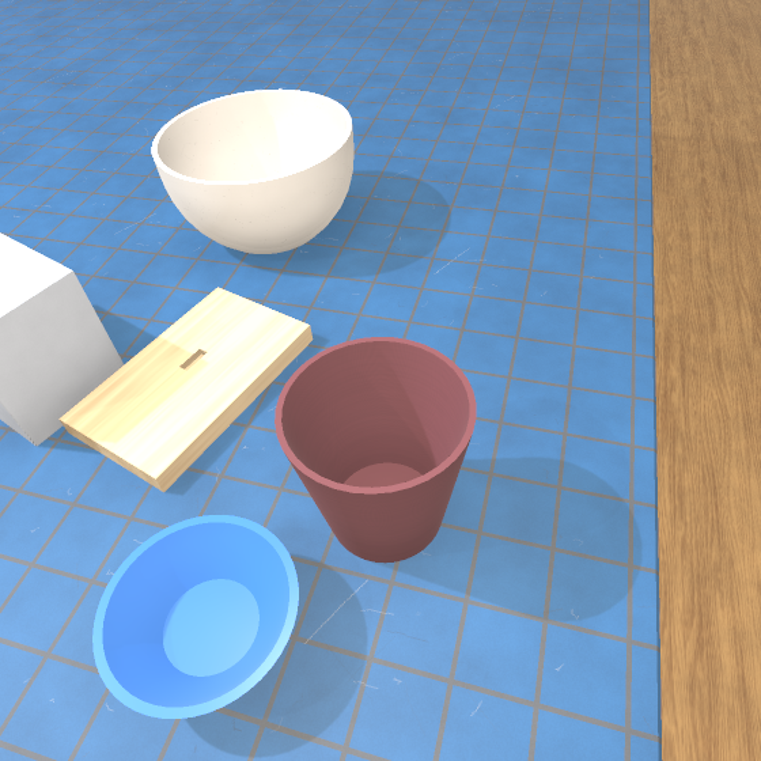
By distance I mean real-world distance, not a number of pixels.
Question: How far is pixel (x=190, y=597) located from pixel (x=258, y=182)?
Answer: Around 10.7 inches

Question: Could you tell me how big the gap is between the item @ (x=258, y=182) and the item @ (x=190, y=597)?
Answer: Around 9.0 inches

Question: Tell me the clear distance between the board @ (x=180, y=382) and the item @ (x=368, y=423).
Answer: Around 3.2 inches

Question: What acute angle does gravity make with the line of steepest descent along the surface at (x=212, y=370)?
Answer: Around 90°

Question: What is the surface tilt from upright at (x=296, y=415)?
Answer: Around 9°

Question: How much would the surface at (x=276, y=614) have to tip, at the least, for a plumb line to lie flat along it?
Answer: Around 38°

